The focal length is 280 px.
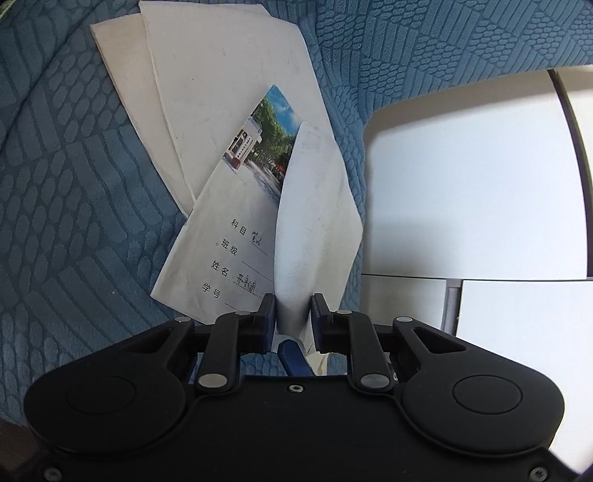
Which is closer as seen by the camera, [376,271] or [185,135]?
[185,135]

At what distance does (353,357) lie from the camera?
0.071 metres

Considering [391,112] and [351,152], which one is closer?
[351,152]

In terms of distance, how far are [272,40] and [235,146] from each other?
0.131 metres

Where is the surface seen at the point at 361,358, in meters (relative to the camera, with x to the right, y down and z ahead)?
(0.018, 0.034, 0.071)

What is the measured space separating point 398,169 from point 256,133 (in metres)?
0.302

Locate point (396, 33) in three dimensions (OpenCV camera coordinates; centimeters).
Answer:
(11.3, -22.6, 23.5)

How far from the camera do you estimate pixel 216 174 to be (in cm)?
17.6

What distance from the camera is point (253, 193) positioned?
0.662 ft

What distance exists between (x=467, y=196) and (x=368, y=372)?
38.2cm

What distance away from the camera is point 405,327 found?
8.9 cm

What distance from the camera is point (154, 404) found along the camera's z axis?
0.154 feet

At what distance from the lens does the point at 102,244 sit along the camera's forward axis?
11.8cm

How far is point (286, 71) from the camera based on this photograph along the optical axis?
0.771 ft

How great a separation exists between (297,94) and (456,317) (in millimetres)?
352

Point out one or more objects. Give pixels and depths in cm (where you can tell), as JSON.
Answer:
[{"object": "blue quilted sofa cover", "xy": [74, 178], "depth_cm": 10.6}, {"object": "top booklet", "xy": [311, 230]}]

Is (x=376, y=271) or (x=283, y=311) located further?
(x=376, y=271)

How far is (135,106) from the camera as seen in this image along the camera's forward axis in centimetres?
13.0
